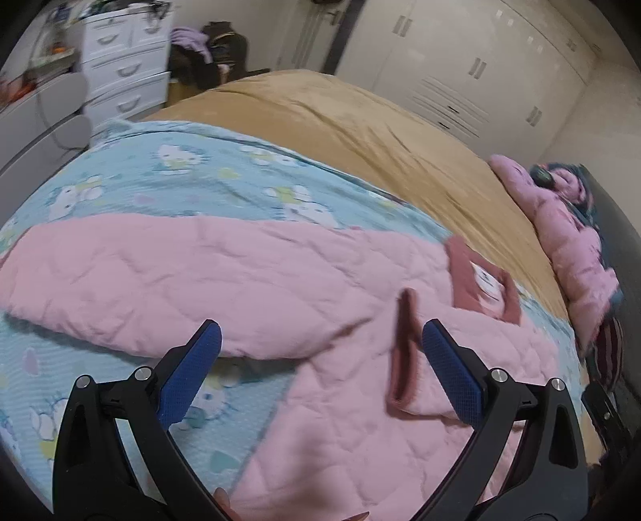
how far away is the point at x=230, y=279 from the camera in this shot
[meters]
I'd estimate 0.211 meters.
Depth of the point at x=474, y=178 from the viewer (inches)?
Depth: 35.8 inches.
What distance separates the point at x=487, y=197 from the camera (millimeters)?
Its depth is about 818 millimeters.
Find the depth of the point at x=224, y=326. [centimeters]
17.8 centimeters or so.
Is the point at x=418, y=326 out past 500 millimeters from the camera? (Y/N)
N
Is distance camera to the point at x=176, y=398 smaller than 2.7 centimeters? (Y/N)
N
